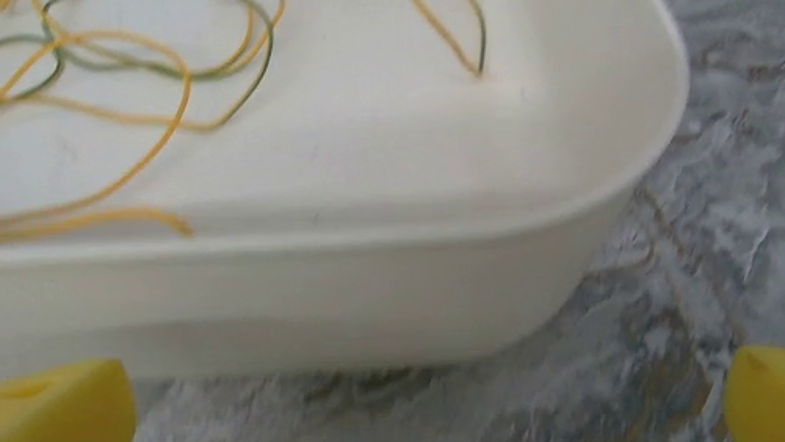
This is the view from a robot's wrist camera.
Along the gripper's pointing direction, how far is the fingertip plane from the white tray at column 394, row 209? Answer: 9.4 cm
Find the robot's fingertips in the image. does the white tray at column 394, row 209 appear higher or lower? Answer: higher
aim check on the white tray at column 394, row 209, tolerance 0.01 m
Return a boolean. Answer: false
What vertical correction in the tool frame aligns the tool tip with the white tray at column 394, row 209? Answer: 2.5 cm down
